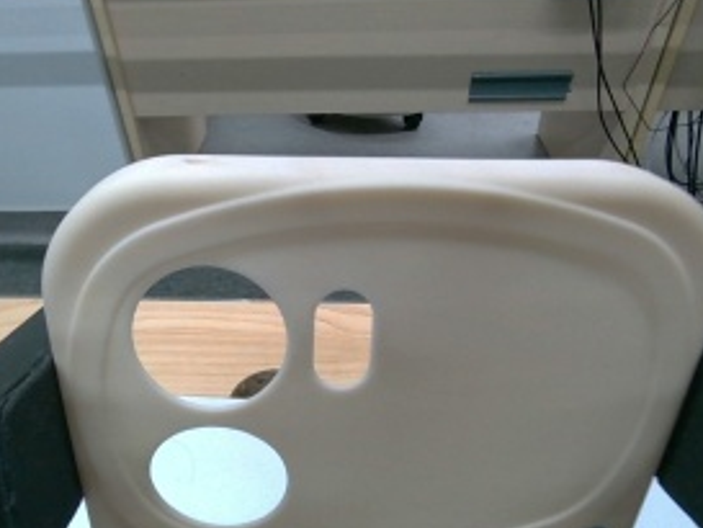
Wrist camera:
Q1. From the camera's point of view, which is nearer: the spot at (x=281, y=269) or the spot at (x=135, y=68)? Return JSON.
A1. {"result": "spot at (x=281, y=269)"}

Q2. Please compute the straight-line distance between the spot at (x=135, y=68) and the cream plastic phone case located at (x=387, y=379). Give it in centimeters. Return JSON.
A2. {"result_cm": 135.6}

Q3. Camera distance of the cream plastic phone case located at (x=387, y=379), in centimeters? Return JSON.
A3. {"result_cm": 7.0}

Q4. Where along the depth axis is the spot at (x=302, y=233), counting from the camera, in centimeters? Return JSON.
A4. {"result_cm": 6.3}

